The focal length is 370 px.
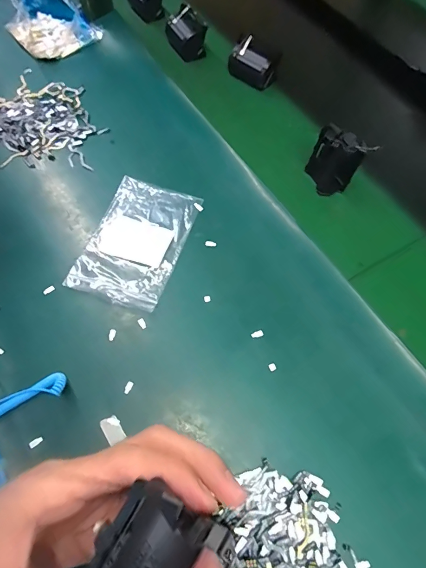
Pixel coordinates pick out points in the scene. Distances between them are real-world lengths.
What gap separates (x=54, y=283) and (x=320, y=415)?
29.1 centimetres

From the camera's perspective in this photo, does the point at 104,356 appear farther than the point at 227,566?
Yes

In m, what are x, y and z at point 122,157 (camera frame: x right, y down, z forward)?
(-0.114, -0.160, 0.467)

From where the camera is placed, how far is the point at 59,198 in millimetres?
432

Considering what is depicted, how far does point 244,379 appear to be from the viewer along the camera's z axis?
1.153ft

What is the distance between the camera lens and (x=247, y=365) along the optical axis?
0.355 meters

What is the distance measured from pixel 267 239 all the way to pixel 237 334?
112mm

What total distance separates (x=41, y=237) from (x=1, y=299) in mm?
78

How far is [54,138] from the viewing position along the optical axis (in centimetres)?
47.1

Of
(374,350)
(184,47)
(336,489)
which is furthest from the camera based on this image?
(184,47)

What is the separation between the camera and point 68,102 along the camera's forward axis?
499mm

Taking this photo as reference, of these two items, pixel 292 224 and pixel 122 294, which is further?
pixel 292 224

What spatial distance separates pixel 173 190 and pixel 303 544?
36.9 cm

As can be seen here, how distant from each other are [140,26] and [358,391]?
24.23 inches

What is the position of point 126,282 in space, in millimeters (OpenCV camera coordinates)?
(-89, -2, 383)

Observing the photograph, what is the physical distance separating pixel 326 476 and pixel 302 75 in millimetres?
977

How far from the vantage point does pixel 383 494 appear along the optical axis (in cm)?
31.0

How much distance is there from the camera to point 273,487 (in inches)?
11.82

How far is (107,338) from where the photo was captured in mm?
361

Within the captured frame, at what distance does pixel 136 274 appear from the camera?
1.274 ft

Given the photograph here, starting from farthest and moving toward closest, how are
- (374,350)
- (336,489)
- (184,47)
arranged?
(184,47), (374,350), (336,489)

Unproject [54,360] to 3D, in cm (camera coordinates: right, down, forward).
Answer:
(-15.0, 7.3, 35.2)

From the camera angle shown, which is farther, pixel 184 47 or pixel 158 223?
pixel 184 47
